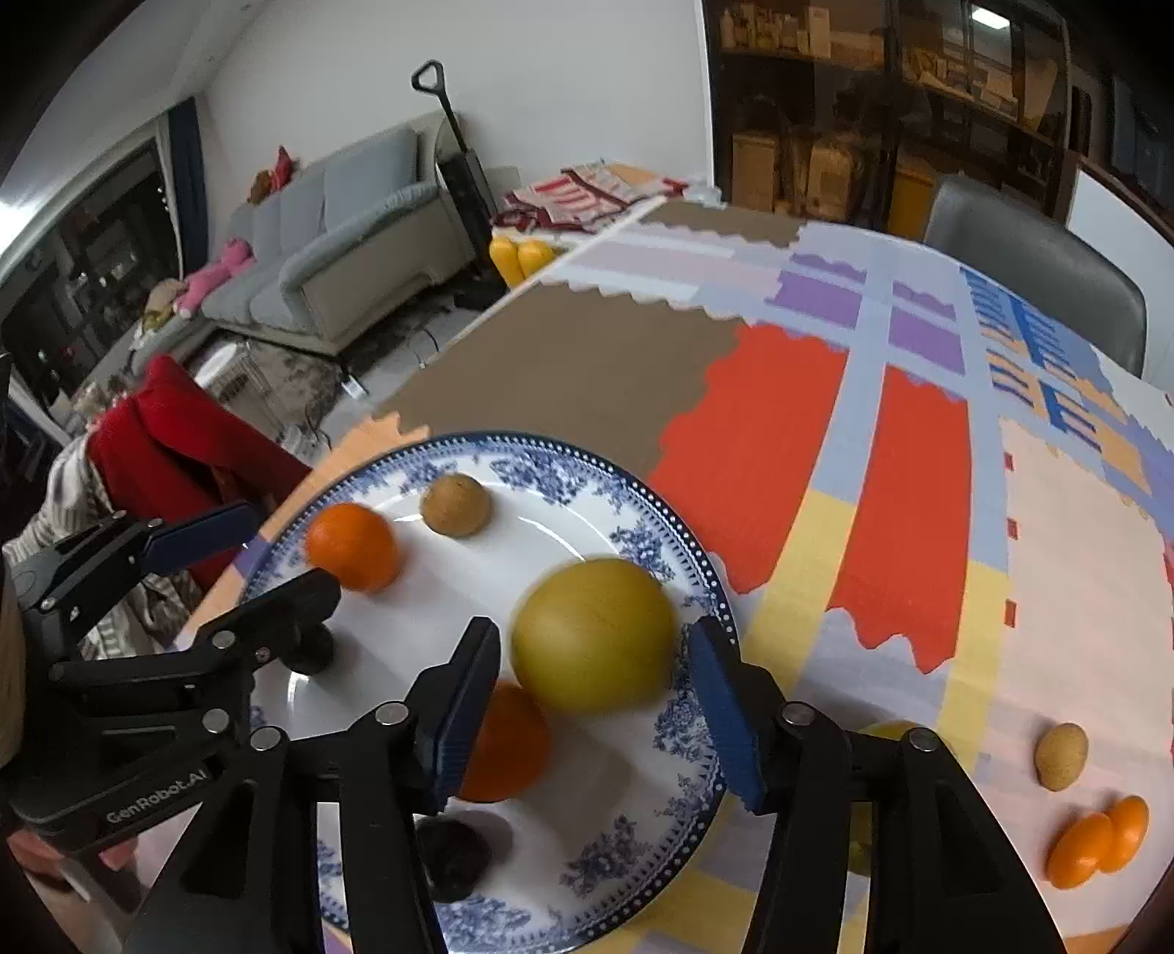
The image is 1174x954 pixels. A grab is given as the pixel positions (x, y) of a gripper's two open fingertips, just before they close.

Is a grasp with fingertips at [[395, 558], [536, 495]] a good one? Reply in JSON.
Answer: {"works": false, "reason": "blocked"}

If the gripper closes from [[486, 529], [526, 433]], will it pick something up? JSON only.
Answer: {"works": false, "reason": "slips"}

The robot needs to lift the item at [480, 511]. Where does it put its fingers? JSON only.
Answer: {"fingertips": [[436, 572], [479, 467]]}

